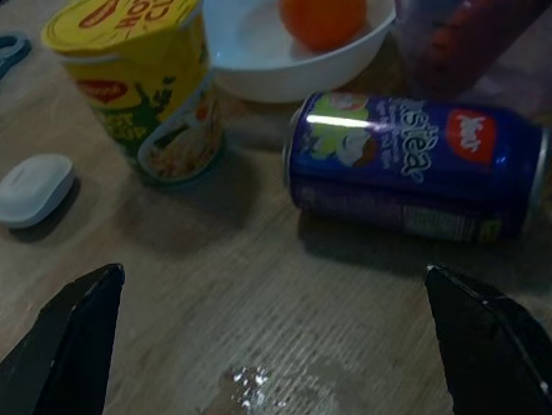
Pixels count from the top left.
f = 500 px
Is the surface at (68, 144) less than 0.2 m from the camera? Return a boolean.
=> False
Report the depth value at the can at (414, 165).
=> Approx. 0.236 m.
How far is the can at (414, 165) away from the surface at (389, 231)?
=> Approx. 0.046 m.
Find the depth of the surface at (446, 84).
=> Approx. 0.307 m.
